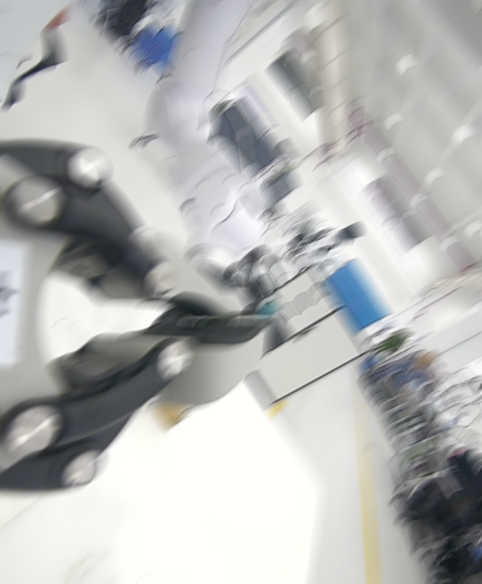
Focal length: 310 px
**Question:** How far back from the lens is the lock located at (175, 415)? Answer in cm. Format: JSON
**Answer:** {"answer_cm": 42}

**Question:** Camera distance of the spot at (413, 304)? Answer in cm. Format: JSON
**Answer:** {"answer_cm": 623}

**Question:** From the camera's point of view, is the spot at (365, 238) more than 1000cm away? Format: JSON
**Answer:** {"answer": false}

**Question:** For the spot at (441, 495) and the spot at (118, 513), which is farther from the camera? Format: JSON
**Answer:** {"answer": "spot at (441, 495)"}

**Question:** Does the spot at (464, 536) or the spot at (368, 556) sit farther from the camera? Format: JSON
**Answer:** {"answer": "spot at (464, 536)"}

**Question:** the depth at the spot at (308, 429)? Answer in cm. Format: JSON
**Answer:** {"answer_cm": 287}

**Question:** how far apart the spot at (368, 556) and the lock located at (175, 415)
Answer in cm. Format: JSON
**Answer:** {"answer_cm": 293}

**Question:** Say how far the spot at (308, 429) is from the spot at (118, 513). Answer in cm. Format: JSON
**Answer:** {"answer_cm": 291}

